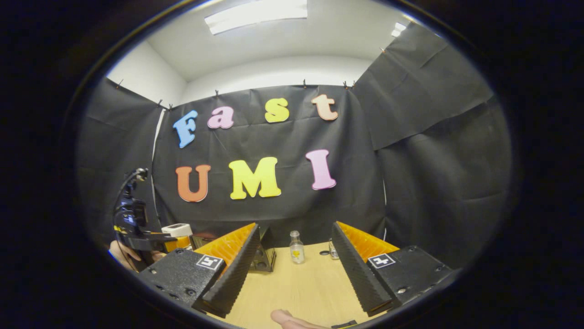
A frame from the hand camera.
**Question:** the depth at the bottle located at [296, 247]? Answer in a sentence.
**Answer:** It's about 20.7 inches away.

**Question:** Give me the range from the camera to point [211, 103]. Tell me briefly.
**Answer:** Looks like 41.1 inches.

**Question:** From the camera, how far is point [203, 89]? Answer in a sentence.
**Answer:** Its depth is about 56.9 inches.

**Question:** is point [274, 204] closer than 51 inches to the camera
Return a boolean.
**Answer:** true

